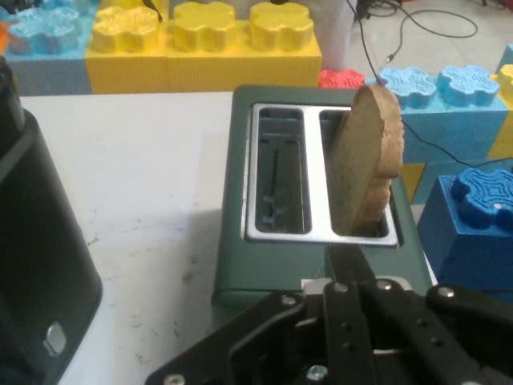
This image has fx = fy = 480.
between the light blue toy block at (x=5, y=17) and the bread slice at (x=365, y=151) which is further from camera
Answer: light blue toy block
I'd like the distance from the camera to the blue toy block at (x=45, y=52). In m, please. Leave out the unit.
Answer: 0.91
